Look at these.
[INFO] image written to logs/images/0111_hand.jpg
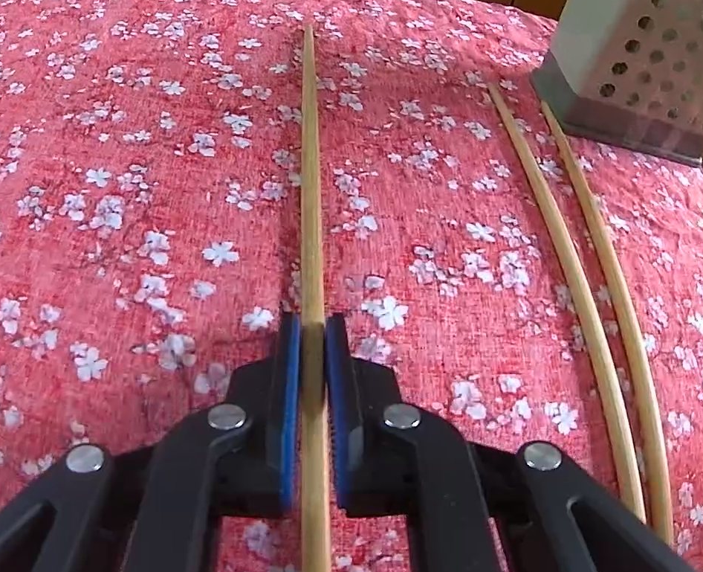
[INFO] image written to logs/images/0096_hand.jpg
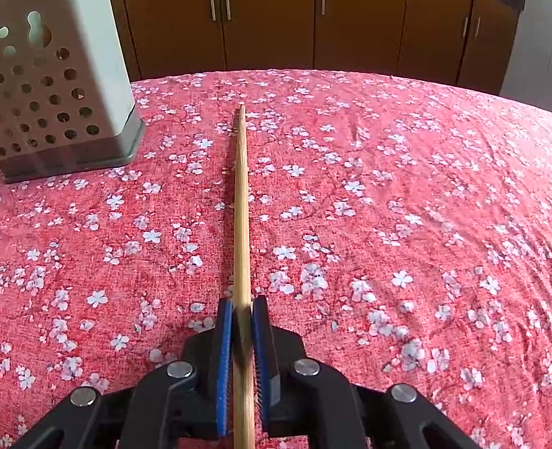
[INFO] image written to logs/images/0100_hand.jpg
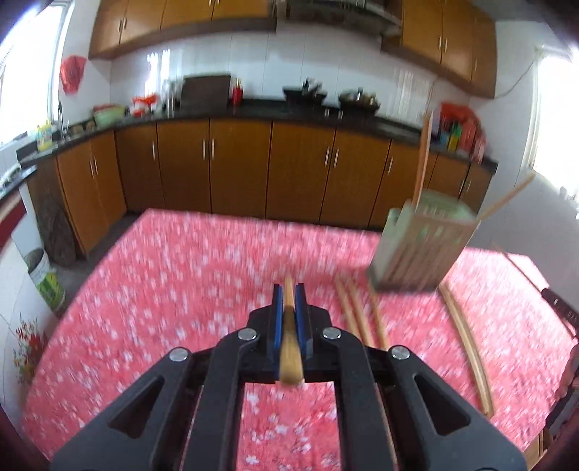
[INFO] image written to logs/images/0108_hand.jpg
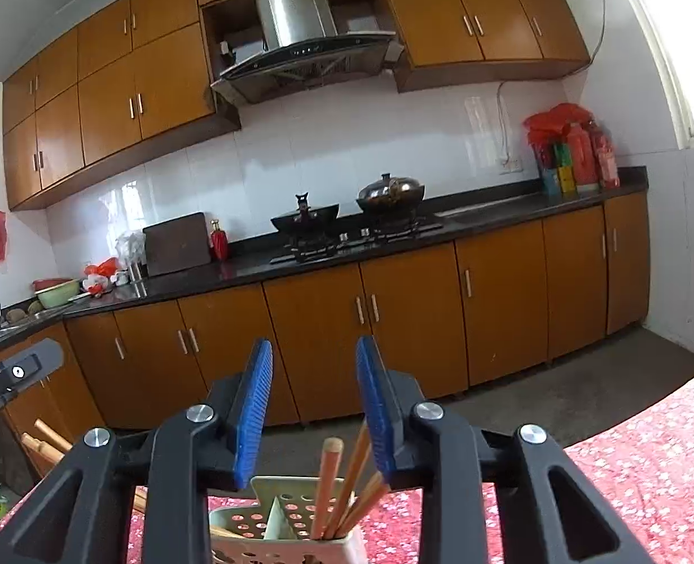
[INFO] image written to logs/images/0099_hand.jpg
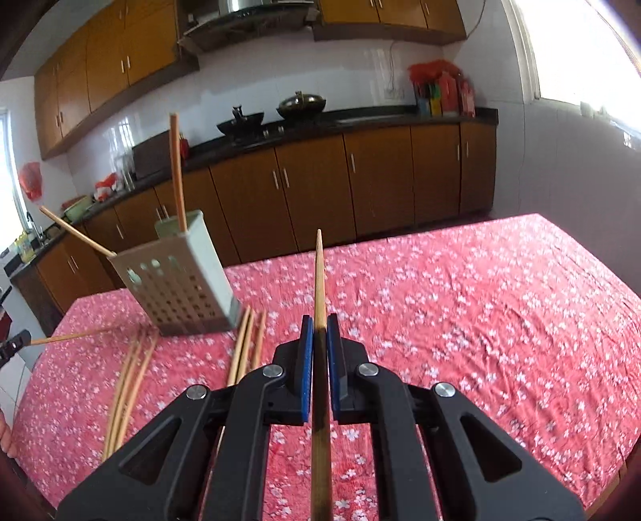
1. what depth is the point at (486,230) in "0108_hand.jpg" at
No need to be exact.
Estimated at 1.29 metres.
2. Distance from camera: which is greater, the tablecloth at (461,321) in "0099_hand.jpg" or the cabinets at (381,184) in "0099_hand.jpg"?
The cabinets, I'd say.
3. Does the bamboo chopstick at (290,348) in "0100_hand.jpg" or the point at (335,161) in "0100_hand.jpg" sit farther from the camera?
The point at (335,161) in "0100_hand.jpg" is further away.
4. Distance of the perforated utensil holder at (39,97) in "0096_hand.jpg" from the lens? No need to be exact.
Close to 0.15 metres.
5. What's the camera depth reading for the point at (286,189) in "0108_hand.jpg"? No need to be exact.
Somewhere near 1.80 metres.
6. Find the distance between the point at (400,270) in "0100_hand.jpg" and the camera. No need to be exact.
The depth is 0.29 metres.
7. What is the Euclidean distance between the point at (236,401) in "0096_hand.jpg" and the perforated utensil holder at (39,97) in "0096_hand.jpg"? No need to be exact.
That's roughly 0.21 metres.
